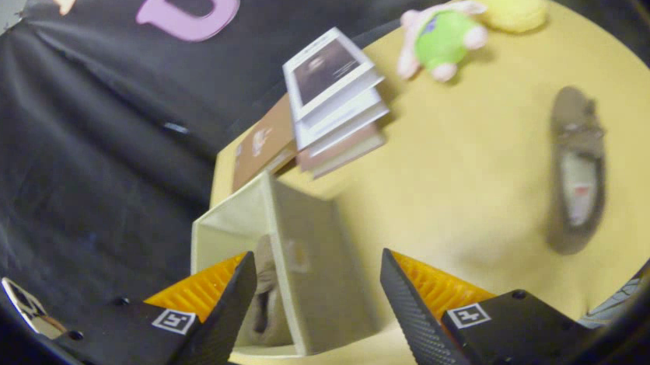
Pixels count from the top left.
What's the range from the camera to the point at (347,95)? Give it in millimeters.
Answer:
approx. 425 millimeters
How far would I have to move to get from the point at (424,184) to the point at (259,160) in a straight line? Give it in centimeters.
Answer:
approx. 35.4 centimeters
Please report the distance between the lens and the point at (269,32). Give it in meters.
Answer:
approx. 0.688 meters
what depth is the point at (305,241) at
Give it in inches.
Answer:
approx. 12.2 inches
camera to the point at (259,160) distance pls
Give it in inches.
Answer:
approx. 21.7 inches
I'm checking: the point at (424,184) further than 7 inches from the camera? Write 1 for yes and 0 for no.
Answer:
1
